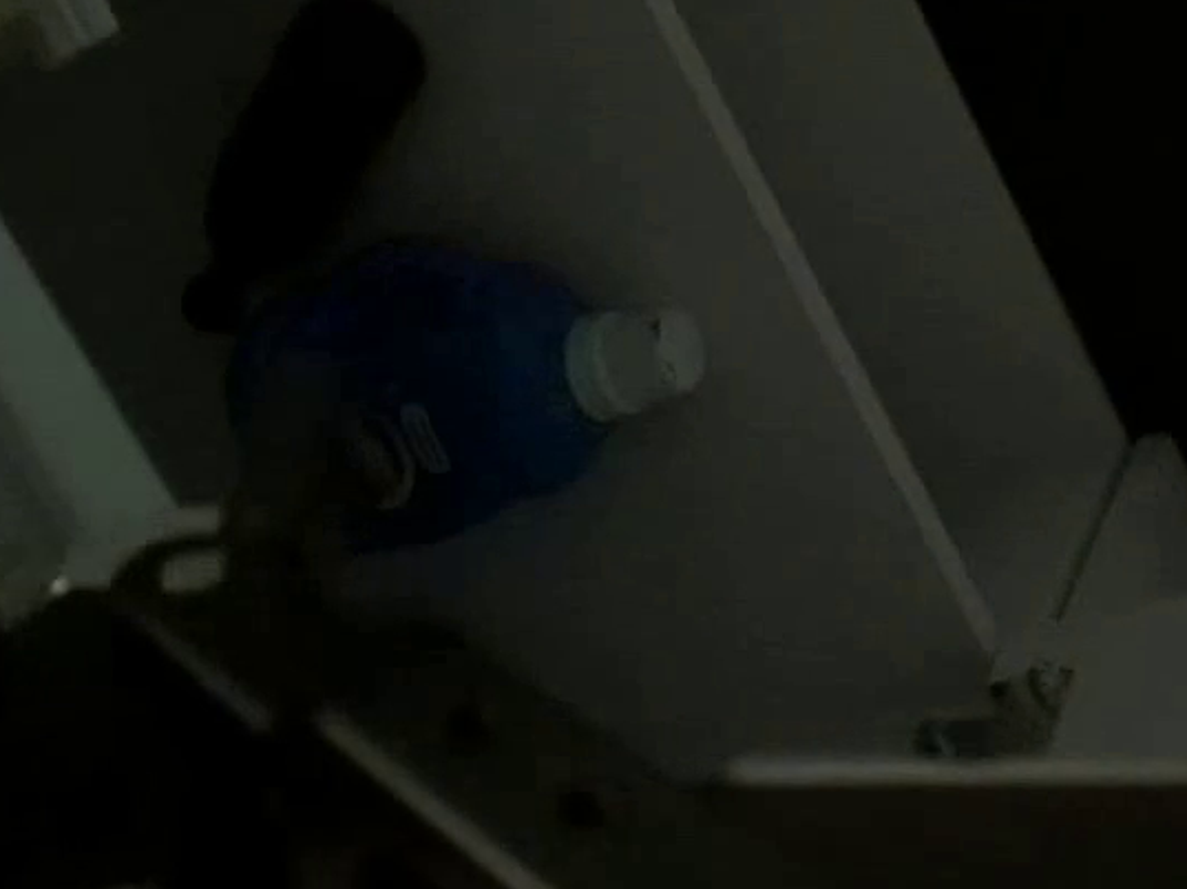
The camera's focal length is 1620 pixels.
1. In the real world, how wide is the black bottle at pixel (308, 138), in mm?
~38 mm.
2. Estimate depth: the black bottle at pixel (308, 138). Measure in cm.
~40.8 cm.
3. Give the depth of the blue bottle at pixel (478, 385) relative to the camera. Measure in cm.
~38.7 cm.
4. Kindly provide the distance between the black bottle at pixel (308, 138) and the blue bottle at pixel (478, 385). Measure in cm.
~7.7 cm.
